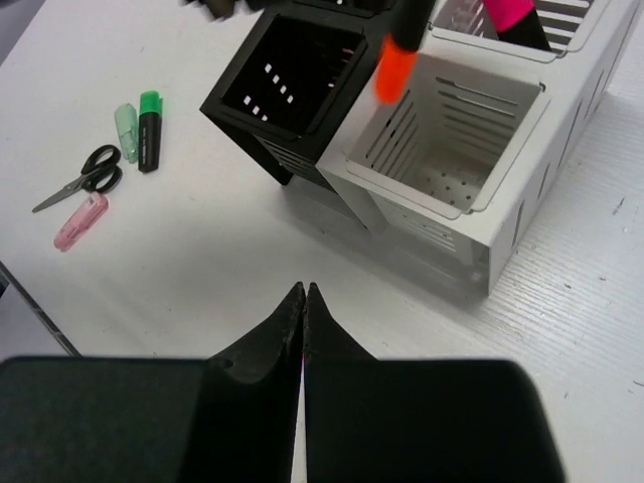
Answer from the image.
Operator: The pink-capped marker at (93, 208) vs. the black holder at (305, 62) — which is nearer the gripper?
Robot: The black holder.
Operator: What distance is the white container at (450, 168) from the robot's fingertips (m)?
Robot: 0.205 meters.
